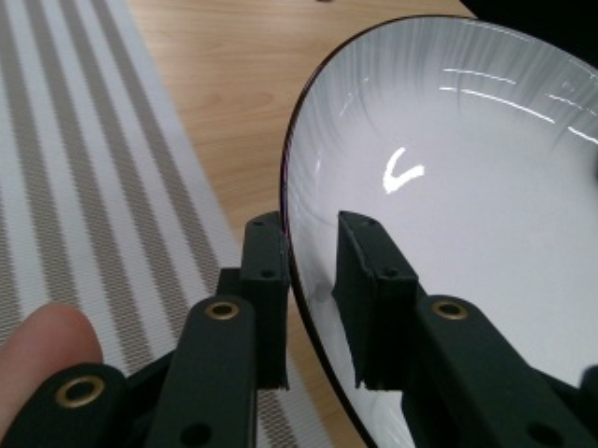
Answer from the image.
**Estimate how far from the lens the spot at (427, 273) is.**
It's roughly 139mm from the lens.

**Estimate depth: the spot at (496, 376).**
About 55mm from the camera.

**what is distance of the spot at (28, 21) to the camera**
The camera is 261mm from the spot at (28, 21).

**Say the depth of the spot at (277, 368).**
Its depth is about 78mm.

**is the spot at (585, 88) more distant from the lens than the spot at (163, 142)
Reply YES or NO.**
NO

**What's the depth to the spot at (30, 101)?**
Looks like 225mm.

